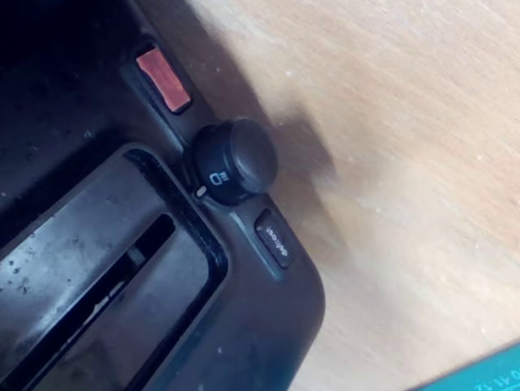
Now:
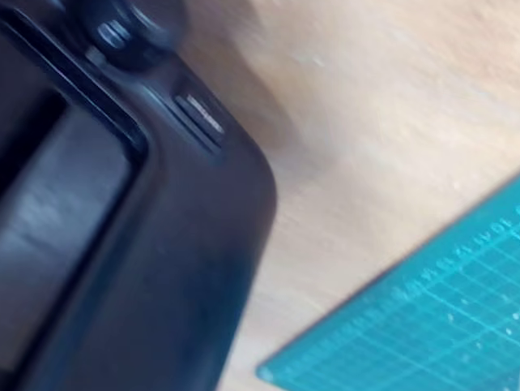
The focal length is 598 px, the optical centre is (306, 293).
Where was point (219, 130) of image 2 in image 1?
[286, 255]
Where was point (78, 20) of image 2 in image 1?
[194, 163]
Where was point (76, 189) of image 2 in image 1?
[169, 293]
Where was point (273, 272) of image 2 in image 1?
[311, 369]
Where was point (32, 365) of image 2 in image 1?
out of view
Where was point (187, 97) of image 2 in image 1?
[266, 228]
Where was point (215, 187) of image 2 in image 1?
[273, 301]
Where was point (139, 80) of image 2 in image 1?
[231, 211]
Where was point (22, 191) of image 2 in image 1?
[127, 291]
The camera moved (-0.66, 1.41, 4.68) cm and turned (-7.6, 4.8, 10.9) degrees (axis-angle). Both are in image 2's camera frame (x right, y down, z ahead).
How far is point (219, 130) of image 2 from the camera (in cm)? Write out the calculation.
In image 1: (286, 255)
Lens distortion: small
Corrected for the turn = (286, 255) rotated by (7.6, -4.8, -10.9) degrees = (220, 184)
Parallax in y = 184 - 130 = 54 px
Pixels from centre = 184 - 293 = -109 px
Depth = (focal length * move down - pixels from centre * move ahead) / parallax = (598 * 1.41 - (-109) * 4.68) / 54 = (843.18 - (-510.12)) / 54 = 1353.3 / 54 = 25.1 cm
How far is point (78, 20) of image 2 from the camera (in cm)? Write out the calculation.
In image 1: (194, 163)
Lens distortion: small
Corrected for the turn = (194, 163) rotated by (7.6, -4.8, -10.9) degrees = (104, 104)
Parallax in y = 104 - 20 = 84 px
Pixels from centre = 104 - 293 = -189 px
Depth = (focal length * move down - pixels from centre * move ahead) / parallax = (598 * 1.41 - (-189) * 4.68) / 84 = (843.18 - (-884.52)) / 84 = 1727.7 / 84 = 20.6 cm
